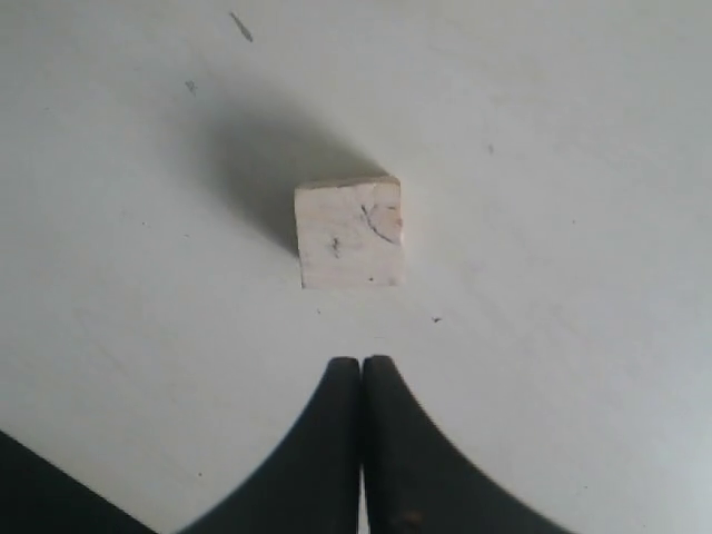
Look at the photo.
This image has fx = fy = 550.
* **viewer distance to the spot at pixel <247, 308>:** 10.0 inches
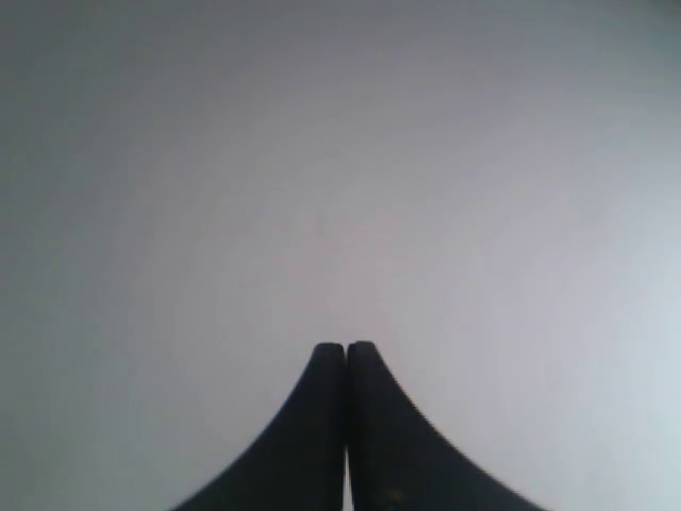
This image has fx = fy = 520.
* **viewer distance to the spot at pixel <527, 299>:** 19.5 inches
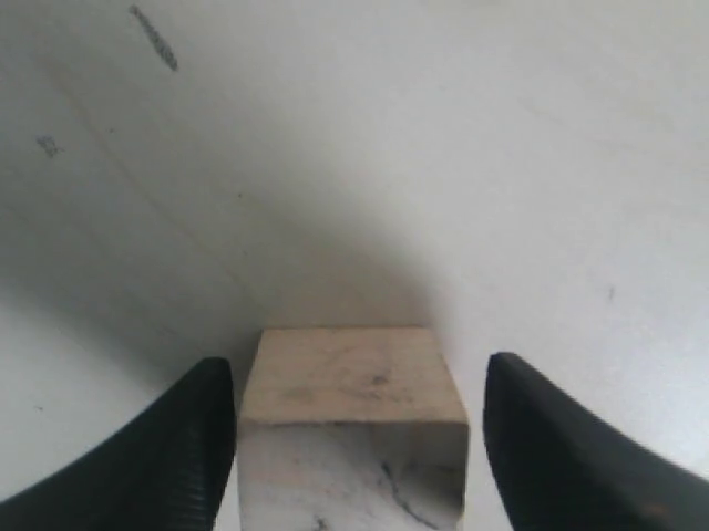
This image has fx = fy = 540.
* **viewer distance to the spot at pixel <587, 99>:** 4.7 inches
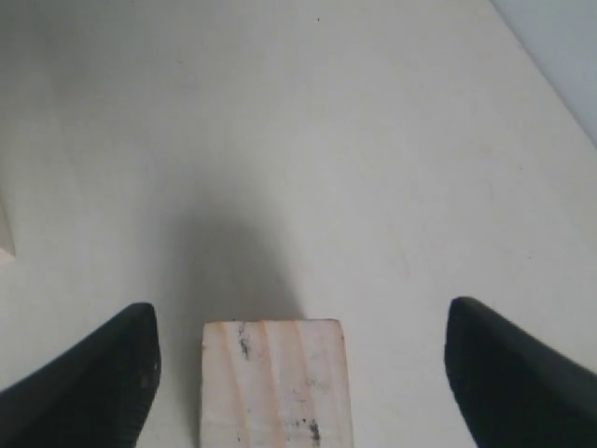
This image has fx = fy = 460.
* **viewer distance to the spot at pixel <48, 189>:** 8.3 inches
